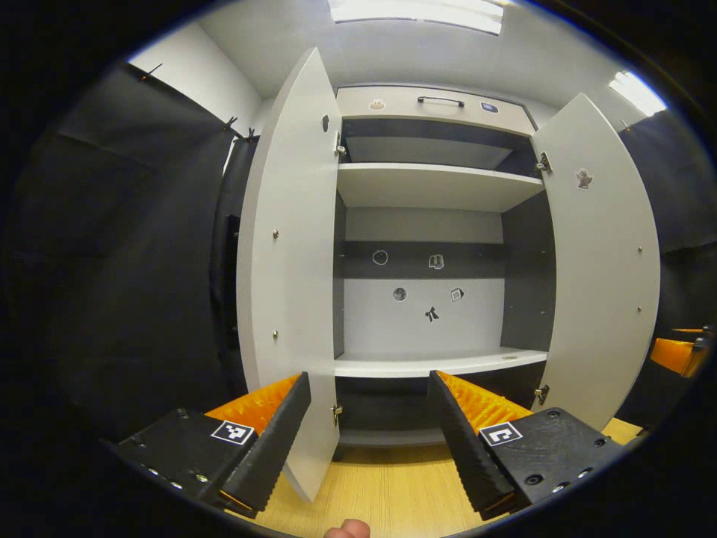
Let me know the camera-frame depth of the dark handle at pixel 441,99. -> That's 385 mm.
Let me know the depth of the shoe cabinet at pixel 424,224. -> That's 624 mm.
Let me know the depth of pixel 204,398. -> That's 623 mm.
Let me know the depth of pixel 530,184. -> That's 360 mm.
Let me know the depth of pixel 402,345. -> That's 608 mm.
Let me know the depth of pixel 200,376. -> That's 642 mm.
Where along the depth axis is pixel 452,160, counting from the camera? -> 560 mm from the camera.
